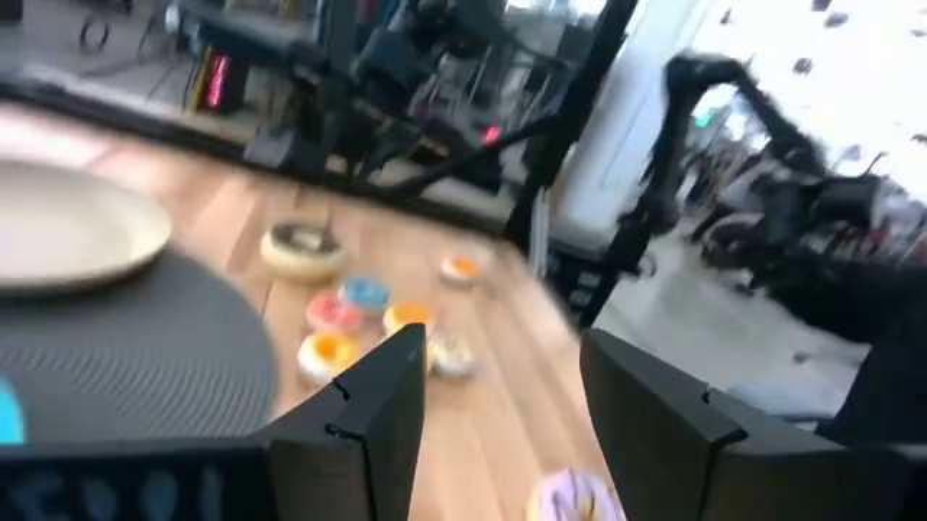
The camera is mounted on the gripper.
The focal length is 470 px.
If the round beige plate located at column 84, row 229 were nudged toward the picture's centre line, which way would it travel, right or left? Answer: right
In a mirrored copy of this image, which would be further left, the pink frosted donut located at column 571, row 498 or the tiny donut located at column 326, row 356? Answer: the pink frosted donut
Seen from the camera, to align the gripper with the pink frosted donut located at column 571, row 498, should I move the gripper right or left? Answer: right
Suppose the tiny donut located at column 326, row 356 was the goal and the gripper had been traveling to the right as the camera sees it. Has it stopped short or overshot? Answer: overshot
